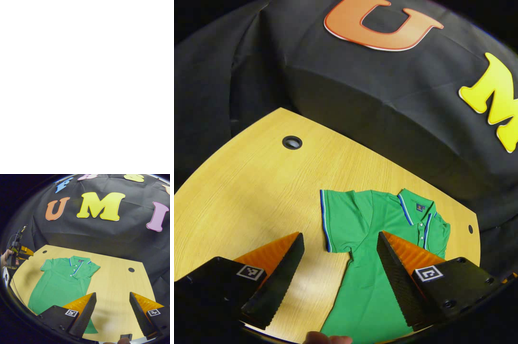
- the pale wooden table near (115, 280) range from camera (mm): 421
- distance between point (84, 287) and the pale wooden table near (115, 280) (mm): 194
- straight-line distance point (53, 290) to point (92, 282) (mm): 239
- depth reading for point (147, 301) (mm): 67
- point (84, 287) depth estimate (mm): 388
- direct distance point (147, 301)–point (145, 269) (mm): 726
- nearest pick (point (145, 269), point (82, 306)): point (82, 306)
